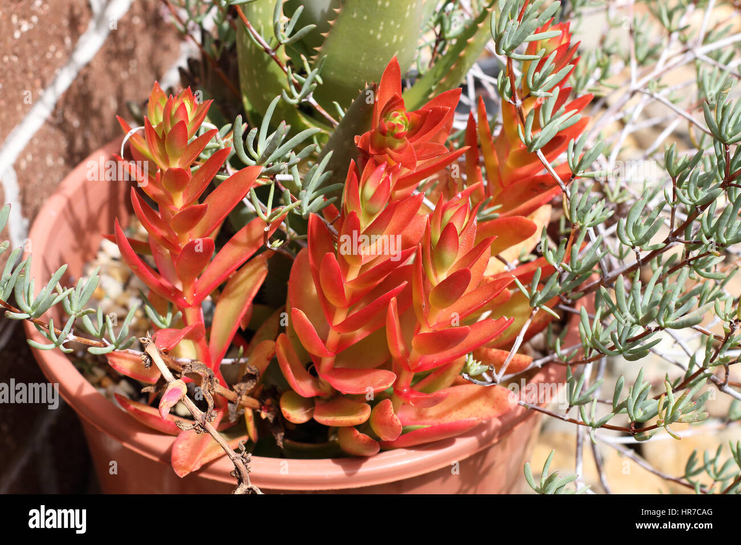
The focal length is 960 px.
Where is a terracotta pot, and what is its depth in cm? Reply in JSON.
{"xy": [150, 448], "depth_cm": 37.6}
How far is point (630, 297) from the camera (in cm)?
34.8
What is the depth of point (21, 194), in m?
0.470
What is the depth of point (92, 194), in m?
0.485
